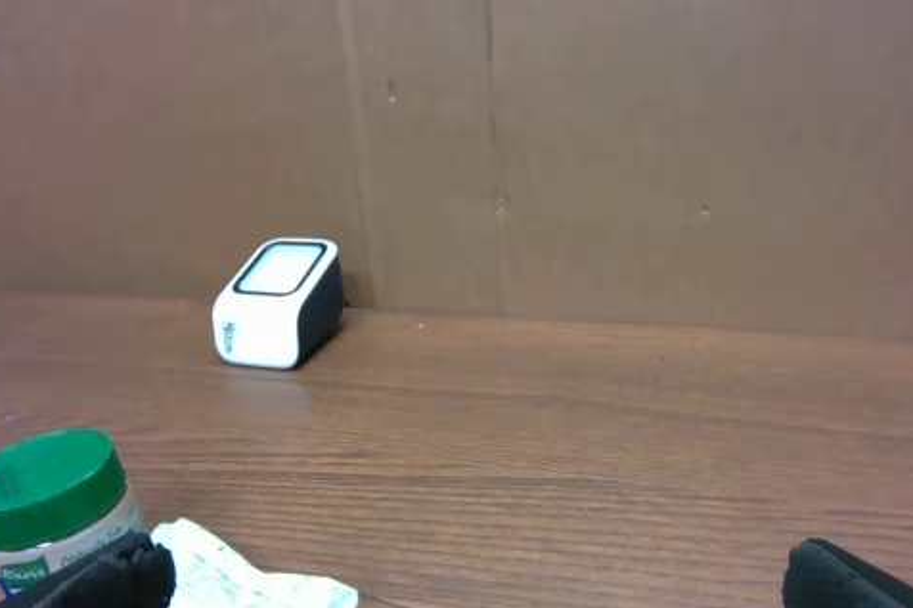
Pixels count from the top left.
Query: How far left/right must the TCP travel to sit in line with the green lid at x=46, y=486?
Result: 20.7 cm to the left.
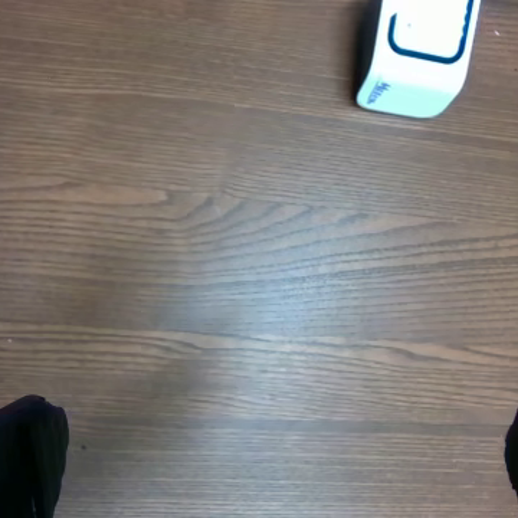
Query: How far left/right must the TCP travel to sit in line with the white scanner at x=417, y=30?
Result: 11.9 cm to the right.
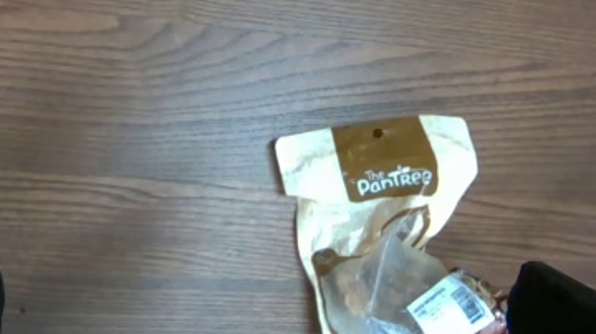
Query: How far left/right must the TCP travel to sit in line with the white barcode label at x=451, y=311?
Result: 13.9 cm to the right.
